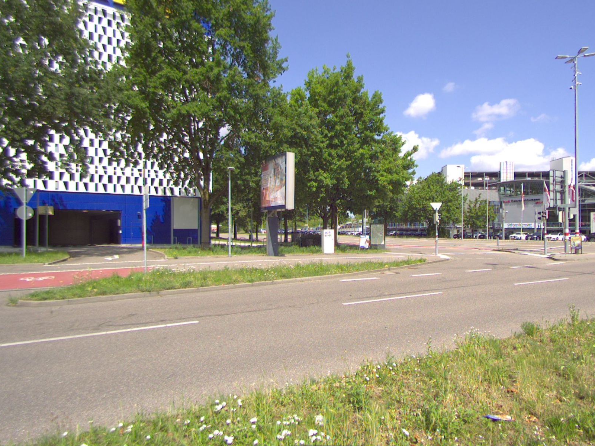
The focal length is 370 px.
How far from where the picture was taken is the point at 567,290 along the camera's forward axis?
27.4 feet

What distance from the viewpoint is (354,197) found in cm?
3069

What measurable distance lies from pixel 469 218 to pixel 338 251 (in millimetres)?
47513

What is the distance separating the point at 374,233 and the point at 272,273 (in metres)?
22.8

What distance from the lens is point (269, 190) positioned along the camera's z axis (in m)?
20.7

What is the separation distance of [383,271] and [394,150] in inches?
810

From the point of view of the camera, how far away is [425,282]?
405 inches

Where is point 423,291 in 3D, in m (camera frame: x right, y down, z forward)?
(3.07, 1.60, 8.74)

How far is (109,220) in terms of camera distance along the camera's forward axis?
155 feet

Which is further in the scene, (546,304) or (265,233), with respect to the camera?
(265,233)

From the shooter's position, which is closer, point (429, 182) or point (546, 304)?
point (546, 304)

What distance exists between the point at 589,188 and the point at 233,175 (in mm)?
68968

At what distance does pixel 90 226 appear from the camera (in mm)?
40751

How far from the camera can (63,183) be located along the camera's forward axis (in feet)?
132

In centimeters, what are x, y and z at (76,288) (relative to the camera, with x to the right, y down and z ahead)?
(-524, 150, 908)

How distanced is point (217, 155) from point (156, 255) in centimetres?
736

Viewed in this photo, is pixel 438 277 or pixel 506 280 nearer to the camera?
pixel 506 280

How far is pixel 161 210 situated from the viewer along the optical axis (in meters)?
36.9

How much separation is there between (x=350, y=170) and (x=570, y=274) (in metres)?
24.1

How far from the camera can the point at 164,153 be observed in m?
29.1

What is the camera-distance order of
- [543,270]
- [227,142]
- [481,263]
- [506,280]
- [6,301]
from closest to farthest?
[6,301] → [506,280] → [543,270] → [481,263] → [227,142]

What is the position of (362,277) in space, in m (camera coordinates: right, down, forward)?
(2.09, 1.68, 11.66)

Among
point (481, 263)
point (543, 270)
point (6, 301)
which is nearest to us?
point (6, 301)
